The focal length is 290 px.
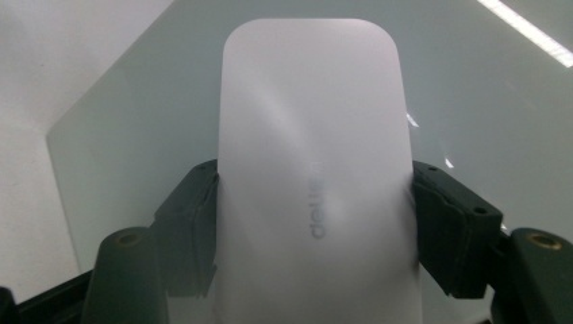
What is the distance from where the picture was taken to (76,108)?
0.664 feet

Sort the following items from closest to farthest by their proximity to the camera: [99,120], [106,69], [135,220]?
1. [135,220]
2. [99,120]
3. [106,69]

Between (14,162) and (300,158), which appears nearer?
(300,158)

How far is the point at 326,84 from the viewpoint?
0.09m

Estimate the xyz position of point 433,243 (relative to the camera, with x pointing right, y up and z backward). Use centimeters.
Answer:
(4.0, -2.2, -7.9)

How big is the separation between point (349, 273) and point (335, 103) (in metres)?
0.05

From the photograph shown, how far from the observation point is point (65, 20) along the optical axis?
294 mm

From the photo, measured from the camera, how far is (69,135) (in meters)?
0.20

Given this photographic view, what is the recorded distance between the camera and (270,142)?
88 millimetres

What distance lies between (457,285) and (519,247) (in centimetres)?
1.8

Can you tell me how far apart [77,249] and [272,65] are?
0.578 feet

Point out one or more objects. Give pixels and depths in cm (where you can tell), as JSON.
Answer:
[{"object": "board", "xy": [473, 101]}, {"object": "eraser", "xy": [314, 101], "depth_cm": 9.1}]

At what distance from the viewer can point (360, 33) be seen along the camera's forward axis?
9.8cm

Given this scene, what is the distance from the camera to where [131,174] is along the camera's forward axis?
0.17 m

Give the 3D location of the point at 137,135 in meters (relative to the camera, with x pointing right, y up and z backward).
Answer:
(-0.087, 0.016, -0.172)

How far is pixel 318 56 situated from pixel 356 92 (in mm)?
17

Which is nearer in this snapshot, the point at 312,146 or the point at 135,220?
the point at 312,146

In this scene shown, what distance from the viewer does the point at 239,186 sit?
87mm
